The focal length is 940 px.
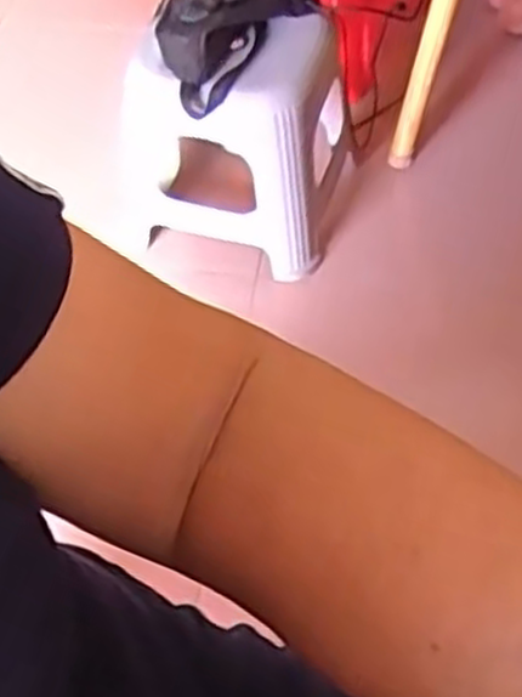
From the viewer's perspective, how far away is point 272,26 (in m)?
1.307

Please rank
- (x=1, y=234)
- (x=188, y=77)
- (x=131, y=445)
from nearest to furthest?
(x=1, y=234), (x=131, y=445), (x=188, y=77)

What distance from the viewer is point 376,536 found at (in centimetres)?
28.3

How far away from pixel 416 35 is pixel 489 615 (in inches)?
50.03

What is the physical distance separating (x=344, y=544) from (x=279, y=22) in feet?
3.715

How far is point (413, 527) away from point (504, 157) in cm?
146.1

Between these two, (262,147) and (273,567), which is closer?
(273,567)

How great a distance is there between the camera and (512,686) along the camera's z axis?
259 millimetres

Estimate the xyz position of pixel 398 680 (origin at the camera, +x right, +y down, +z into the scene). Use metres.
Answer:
(0.041, 0.097, 0.285)

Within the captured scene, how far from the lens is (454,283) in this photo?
1.628 metres

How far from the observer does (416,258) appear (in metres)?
1.643

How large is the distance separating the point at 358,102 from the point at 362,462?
1.394 metres

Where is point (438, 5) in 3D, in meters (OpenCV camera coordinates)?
(0.277, -0.534, 1.423)

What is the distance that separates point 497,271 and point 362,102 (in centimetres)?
37.4

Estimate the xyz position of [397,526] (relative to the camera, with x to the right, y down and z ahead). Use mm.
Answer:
(40, 52, 282)

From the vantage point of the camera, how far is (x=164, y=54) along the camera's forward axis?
1225 mm

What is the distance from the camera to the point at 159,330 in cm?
32.7

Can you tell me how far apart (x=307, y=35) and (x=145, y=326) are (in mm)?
1071

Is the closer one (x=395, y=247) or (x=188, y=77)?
(x=188, y=77)

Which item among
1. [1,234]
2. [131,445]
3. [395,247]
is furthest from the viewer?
[395,247]

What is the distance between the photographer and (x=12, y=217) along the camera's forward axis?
28.5cm

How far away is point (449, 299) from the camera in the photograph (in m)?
1.627
